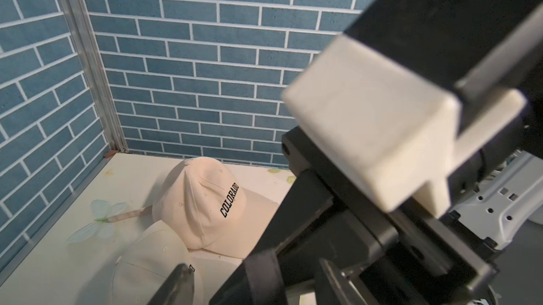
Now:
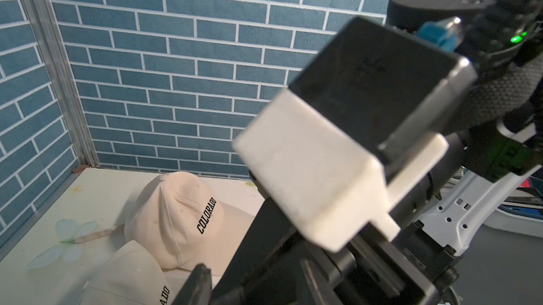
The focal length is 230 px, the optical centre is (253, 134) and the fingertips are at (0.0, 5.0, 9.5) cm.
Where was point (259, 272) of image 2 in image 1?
[289, 247]
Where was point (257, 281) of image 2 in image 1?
[287, 256]
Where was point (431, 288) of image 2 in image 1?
[485, 267]
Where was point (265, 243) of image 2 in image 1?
[300, 215]
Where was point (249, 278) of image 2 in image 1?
[279, 252]
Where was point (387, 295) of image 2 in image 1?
[432, 274]
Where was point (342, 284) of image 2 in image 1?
[380, 261]
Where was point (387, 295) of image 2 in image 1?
[431, 273]
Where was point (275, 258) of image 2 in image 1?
[308, 231]
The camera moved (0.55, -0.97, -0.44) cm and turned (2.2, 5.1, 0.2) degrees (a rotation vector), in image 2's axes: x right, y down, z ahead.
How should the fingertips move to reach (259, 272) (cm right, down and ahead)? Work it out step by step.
Same point in image 1: (289, 247)
Lens distortion: small
With the camera's turn undone = (289, 247) rotated by (-2.2, -5.1, -0.2) degrees = (269, 257)
Shift in y = 257 − 272 = -15 px
Pixels from centre = 257 − 134 = 123 px
Depth = (focal length × move down − pixels from centre × move ahead) / shift = (230 × (-0.97) − 123 × (-0.44)) / (-15) = (-223.1 − (-54.12)) / (-15) = -168.98 / (-15) = 11.3 cm
Right of the camera ≈ 0.3 cm
Down from the camera ≈ 6.3 cm
From the fingertips = (right, down, depth) − fingertips = (0.3, 6.3, 11.3) − (0.0, 5.0, 9.5) = (0.3, 1.3, 1.8) cm
Between the fingers? no
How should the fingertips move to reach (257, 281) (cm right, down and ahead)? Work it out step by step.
Same point in image 1: (287, 256)
Lens distortion: small, but non-square pixels can throw off triangulation
Depth ≈ 10.5 cm
Right of the camera ≈ 0.2 cm
Down from the camera ≈ 6.2 cm
From the fingertips = (right, down, depth) − fingertips = (0.2, 6.2, 10.5) − (0.0, 5.0, 9.5) = (0.2, 1.2, 1.0) cm
Between the fingers? maybe
